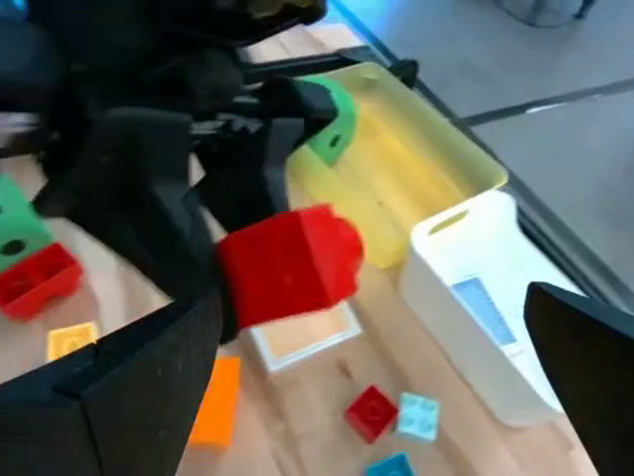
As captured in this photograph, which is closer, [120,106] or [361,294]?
[120,106]

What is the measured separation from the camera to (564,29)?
115.29 inches

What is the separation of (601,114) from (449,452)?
8.685 feet

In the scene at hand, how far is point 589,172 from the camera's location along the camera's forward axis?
78.86 inches

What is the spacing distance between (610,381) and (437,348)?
13.61 inches

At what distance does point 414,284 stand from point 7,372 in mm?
343

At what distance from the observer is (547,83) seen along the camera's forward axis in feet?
8.023

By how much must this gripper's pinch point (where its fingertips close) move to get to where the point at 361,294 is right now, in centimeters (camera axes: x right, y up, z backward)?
(2.7, -3.9, -32.5)

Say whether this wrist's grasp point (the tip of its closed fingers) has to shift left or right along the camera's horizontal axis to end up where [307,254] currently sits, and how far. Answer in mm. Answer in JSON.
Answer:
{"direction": "left", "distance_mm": 20}

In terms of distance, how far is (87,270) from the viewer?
41.5 centimetres

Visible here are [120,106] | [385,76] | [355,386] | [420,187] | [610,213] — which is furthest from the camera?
[610,213]

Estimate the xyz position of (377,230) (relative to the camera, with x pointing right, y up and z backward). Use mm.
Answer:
(61, 7, -435)

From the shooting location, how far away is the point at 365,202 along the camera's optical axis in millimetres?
509

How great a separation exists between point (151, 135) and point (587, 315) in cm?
12.3

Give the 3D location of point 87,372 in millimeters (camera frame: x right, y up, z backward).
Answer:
(-34, -20, -66)

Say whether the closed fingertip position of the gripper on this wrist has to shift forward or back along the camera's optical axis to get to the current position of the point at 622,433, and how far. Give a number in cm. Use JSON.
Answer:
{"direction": "back", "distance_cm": 3.5}

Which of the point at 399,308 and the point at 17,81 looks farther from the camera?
the point at 399,308

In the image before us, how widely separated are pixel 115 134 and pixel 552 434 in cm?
41.5

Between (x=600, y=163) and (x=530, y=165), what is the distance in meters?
0.414

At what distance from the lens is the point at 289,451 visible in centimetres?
34.0

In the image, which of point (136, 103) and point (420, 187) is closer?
point (136, 103)

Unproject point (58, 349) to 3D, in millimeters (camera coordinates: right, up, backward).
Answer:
(-201, -87, -347)

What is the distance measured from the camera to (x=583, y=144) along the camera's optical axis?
2.135 m

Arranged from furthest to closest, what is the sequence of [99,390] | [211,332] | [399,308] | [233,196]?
[399,308] > [233,196] > [211,332] > [99,390]

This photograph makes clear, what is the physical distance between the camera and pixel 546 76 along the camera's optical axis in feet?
8.194

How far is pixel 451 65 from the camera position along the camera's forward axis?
2.450 meters

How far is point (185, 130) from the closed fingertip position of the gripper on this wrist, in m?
0.085
